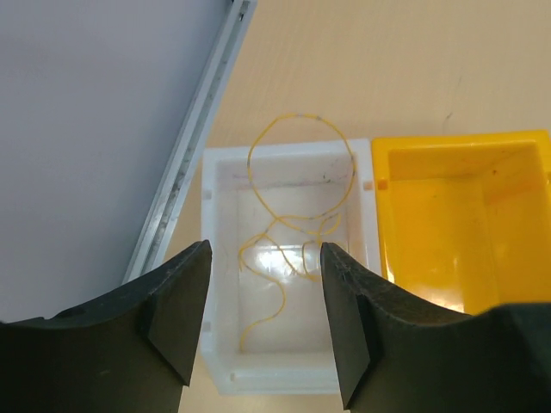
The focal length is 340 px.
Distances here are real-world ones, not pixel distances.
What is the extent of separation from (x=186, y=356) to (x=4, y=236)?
16.8 centimetres

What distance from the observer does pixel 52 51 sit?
0.666 ft

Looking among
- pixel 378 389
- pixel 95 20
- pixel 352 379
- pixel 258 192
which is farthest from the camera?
pixel 258 192

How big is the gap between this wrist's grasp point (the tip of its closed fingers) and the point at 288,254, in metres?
0.151

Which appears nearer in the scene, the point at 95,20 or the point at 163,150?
the point at 95,20

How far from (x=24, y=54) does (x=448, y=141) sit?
0.266 m

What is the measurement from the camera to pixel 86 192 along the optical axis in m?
0.263

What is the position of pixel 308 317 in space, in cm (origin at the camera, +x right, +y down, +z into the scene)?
(2.6, 9.0, 28.6)

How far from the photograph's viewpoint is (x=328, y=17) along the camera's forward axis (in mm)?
347

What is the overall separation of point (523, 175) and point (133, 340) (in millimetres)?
268

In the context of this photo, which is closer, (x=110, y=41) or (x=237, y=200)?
(x=110, y=41)

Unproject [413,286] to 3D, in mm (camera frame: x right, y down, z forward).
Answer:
(114, 63, 281)

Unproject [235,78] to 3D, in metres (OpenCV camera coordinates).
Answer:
(-0.043, -0.135, 0.343)

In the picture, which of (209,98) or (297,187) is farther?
(209,98)

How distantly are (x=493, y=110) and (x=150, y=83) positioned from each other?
317 millimetres

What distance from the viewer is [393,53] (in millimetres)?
331

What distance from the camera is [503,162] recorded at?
0.255 meters

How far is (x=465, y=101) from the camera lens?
0.313 metres

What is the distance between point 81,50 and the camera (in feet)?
0.732

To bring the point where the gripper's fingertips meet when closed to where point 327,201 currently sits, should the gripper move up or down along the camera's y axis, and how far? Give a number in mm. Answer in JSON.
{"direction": "up", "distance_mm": 25}

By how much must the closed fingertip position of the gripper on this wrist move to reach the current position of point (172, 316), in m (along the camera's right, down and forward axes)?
(-0.025, 0.015, -0.050)

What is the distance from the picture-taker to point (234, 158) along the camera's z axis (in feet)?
0.788

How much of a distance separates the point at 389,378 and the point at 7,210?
0.234 metres

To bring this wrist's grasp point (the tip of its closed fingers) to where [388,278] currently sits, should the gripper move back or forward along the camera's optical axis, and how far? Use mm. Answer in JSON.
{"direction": "forward", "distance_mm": 63}

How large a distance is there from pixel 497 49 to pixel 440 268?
221 millimetres

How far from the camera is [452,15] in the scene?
0.334 metres

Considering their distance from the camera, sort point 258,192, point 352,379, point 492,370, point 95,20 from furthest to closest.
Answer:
point 258,192
point 95,20
point 352,379
point 492,370
